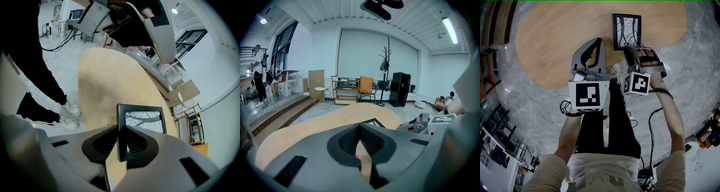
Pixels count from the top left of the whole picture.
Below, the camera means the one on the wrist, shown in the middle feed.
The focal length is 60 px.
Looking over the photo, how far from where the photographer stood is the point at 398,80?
1.436 meters

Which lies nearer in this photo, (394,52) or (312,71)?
(312,71)

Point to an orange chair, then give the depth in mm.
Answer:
(366,86), 1564 mm

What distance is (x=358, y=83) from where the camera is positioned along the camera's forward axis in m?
1.393

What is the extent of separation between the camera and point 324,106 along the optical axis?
4.610ft

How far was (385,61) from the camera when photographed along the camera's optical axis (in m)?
1.376

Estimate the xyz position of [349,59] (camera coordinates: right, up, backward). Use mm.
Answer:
(-334, 1180, -1646)

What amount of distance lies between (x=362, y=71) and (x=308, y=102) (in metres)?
1.896

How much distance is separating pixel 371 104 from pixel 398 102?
5.244 ft

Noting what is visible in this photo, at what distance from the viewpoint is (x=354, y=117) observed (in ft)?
1.260

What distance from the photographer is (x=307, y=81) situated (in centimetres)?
153.5

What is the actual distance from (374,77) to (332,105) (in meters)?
1.594

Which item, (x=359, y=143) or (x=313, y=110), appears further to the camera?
(x=313, y=110)

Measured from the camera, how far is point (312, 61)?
137.9 cm

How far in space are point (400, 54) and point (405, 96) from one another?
170.5 cm

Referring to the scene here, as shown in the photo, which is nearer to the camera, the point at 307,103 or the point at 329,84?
the point at 307,103

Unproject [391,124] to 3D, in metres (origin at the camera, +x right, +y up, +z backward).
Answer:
(0.216, -0.192, -0.323)

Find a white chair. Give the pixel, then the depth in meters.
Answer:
(321,89), 1.289 meters

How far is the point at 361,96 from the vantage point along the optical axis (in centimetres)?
152.9
